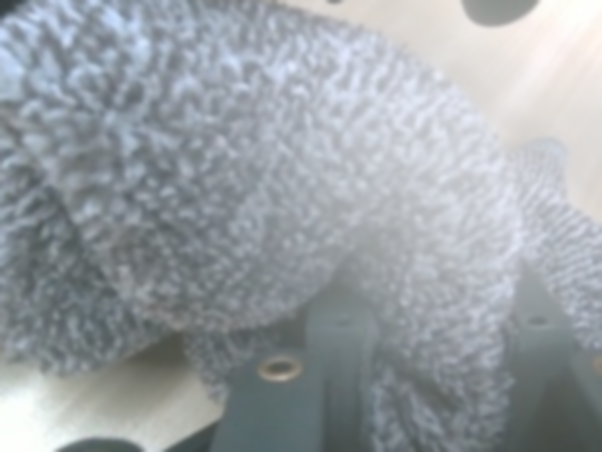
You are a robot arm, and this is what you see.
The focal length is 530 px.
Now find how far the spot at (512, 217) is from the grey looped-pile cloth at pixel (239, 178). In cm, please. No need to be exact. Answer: 4 centimeters
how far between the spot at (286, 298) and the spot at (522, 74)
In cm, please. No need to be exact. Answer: I get 15 centimeters.
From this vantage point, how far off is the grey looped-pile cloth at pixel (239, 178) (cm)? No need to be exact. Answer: Approximately 6 centimeters.
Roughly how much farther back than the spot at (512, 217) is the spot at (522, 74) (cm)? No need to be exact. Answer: Around 11 centimeters deeper.
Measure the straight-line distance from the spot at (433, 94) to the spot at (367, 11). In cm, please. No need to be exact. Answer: My estimate is 13 centimeters.
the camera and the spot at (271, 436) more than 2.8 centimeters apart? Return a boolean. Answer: true
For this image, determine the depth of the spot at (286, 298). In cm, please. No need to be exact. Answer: 7 centimeters or so.
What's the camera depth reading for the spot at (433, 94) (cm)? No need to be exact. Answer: About 6 centimeters.
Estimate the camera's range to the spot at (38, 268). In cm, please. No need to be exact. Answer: 7 centimeters from the camera.
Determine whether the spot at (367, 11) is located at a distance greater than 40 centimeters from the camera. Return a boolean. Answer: false
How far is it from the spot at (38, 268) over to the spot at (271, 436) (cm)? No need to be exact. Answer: They're about 4 centimeters apart.
